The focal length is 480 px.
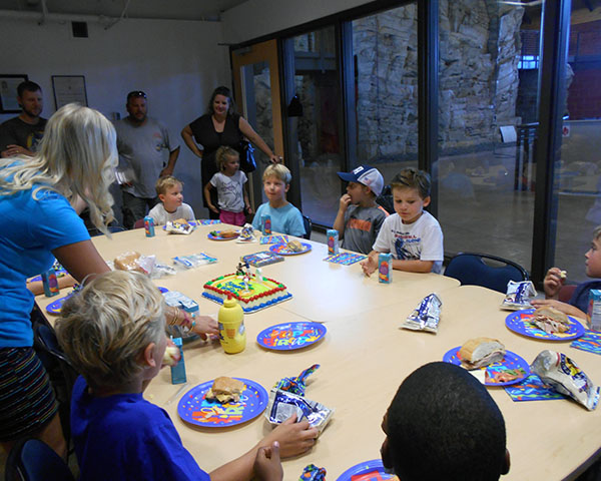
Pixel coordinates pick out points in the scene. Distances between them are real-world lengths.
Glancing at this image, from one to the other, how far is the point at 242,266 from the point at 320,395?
102 cm

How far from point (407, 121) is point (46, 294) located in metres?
3.71

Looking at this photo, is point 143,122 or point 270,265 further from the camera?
point 143,122

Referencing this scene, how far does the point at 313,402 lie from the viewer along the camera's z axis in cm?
126

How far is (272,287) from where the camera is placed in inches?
86.2

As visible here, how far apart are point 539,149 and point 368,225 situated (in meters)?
1.52

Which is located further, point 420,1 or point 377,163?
point 377,163

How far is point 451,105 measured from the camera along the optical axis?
14.7ft

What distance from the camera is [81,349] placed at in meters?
1.00

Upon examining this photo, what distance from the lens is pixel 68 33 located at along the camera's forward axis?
586cm

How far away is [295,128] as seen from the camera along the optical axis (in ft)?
20.2

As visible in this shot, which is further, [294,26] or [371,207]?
[294,26]

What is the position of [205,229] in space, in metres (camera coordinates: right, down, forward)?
(-0.73, -0.08, 3.72)

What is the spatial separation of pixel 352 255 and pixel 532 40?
2.31 meters

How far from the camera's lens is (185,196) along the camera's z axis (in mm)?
6906

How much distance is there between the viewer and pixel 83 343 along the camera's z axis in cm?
99

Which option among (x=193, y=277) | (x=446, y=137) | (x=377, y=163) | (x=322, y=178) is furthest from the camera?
(x=322, y=178)

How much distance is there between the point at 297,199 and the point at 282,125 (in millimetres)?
963

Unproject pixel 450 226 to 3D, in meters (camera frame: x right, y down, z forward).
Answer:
(1.57, -0.14, 5.05)

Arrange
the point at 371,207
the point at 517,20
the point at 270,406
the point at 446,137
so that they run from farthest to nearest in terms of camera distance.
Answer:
the point at 446,137 → the point at 517,20 → the point at 371,207 → the point at 270,406

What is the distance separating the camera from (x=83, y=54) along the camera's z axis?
5.97 metres

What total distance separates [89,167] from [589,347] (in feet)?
5.68

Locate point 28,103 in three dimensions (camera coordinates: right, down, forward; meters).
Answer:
(-2.75, -1.38, 4.86)
